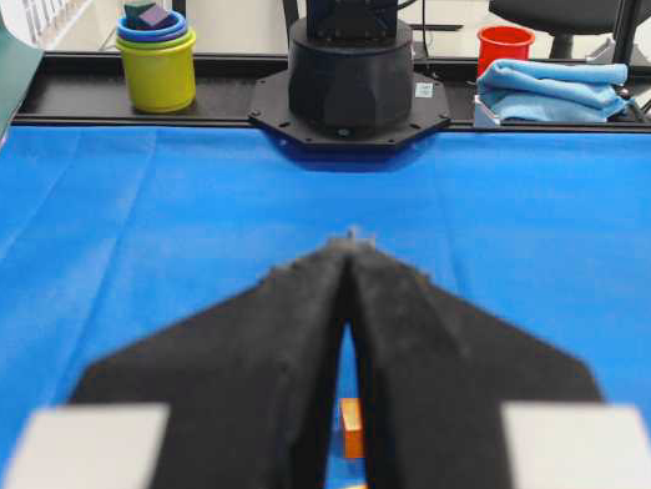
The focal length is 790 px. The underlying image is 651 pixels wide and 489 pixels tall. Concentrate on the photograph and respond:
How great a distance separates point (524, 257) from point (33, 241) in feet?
1.393

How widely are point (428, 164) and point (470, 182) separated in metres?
0.054

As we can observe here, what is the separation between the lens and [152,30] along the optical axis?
0.863 metres

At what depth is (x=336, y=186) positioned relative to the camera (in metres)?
0.768

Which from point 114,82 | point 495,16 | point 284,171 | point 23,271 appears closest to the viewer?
point 23,271

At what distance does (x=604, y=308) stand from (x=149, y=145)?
1.588ft

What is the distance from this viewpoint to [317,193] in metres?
0.757

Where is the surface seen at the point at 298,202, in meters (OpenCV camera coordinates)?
(-0.025, -0.039, 0.743)

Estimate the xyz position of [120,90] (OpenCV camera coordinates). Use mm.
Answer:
(-250, -188, 970)

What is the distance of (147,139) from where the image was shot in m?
0.847

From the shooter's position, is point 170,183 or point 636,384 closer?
point 636,384

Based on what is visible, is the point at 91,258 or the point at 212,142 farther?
the point at 212,142

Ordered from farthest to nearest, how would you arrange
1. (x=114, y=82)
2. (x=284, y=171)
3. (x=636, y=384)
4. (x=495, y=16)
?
1. (x=495, y=16)
2. (x=114, y=82)
3. (x=284, y=171)
4. (x=636, y=384)

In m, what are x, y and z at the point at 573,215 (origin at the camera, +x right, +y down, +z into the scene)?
(0.228, -0.027, 0.726)

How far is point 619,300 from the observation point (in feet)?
2.059

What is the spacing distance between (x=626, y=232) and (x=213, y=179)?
390 millimetres

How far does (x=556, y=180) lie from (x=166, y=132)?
0.412 meters

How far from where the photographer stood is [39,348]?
584 mm

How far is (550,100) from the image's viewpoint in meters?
0.893

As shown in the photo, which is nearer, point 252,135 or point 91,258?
point 91,258

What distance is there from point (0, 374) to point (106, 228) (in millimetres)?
183

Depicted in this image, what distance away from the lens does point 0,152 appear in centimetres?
82.4

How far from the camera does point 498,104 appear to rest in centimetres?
89.5
